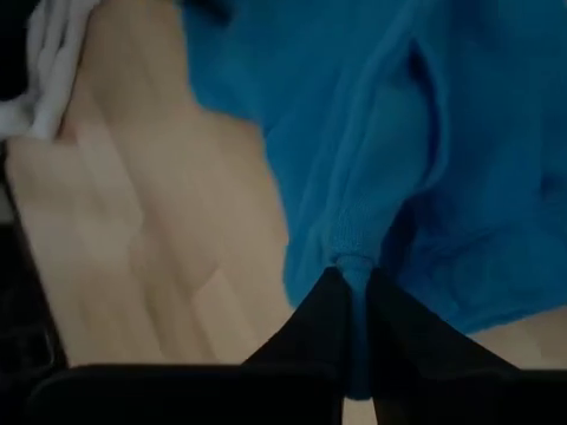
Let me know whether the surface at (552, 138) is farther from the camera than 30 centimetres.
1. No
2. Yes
1.
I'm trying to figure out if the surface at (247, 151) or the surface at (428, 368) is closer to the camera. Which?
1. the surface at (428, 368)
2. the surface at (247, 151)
1.
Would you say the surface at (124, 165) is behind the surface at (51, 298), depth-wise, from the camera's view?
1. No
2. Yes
1.
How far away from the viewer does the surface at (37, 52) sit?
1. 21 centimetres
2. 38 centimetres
2.
